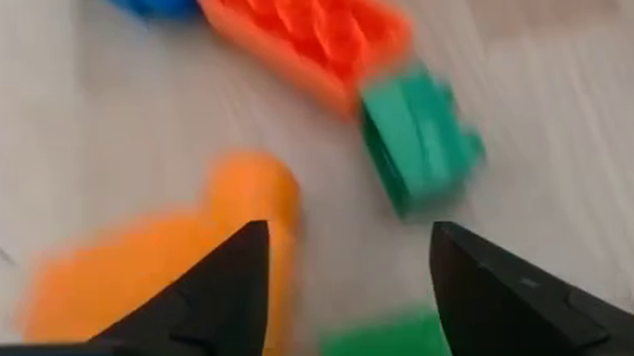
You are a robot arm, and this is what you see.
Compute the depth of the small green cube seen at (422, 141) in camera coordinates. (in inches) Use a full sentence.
From the lens, the small green cube seen at (422, 141) is about 5.2 inches away.

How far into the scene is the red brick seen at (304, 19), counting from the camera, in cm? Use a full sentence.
Along the camera's viewing axis, the red brick seen at (304, 19) is 16.0 centimeters out.

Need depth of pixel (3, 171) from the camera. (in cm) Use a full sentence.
Seen from the camera, pixel (3, 171) lies at a depth of 17.7 centimeters.

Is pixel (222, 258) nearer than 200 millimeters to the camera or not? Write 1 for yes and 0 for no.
1

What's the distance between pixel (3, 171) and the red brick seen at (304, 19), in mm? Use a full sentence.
The actual distance between pixel (3, 171) and the red brick seen at (304, 19) is close to 118 millimeters.

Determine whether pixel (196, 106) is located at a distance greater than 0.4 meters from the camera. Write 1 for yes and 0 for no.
0

